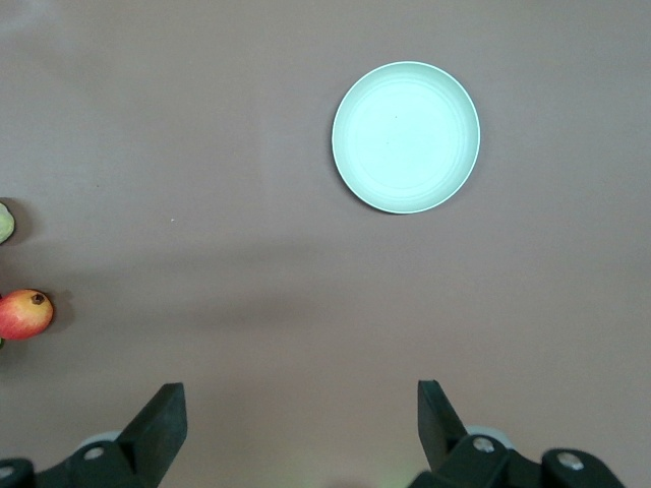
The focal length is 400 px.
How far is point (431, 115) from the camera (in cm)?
60.7
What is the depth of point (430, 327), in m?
0.66
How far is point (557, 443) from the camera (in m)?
0.69
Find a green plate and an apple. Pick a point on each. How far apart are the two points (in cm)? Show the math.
Green plate: pixel (406, 136), depth ≈ 61.1 cm
Apple: pixel (21, 312), depth ≈ 59.3 cm
Gap across the image ≈ 64.7 cm
Depth gap = 61.1 - 59.3 = 1.8 cm
Straight-line distance = sqrt(gap across the image^2 + depth gap^2) = sqrt(64.7^2 + 1.8^2) = 64.7 cm
